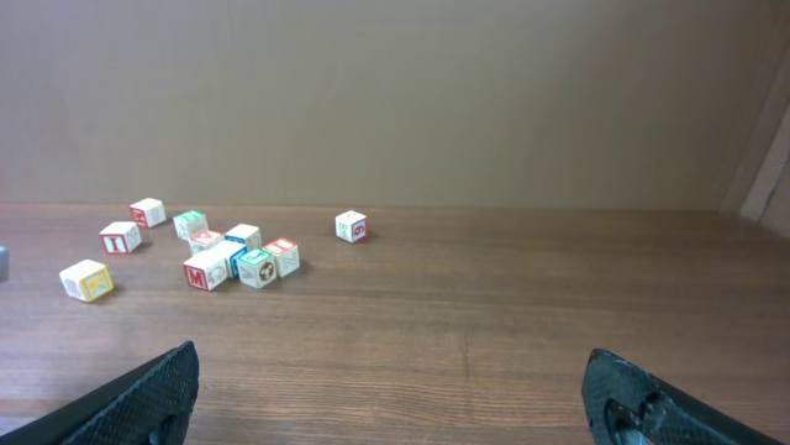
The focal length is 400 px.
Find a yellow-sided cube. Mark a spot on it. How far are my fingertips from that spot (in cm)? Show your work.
Where the fingertips would meet: pixel (390, 368), depth: about 9.5 cm
Yellow-sided cube: pixel (85, 281), depth: about 40.6 cm
Forward = object depth - fingertip depth = 40.6 - 9.5 = 31.1 cm
Right of the fingertips: about -31.3 cm
Down from the fingertips: about 2.7 cm
Total distance = sqrt(forward^2 + right^2 + down^2) = sqrt(31.1^2 + (-31.3)^2 + 2.7^2) = 44.2 cm
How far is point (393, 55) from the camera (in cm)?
54.8
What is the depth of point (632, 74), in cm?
55.5
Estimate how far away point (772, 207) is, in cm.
58.6
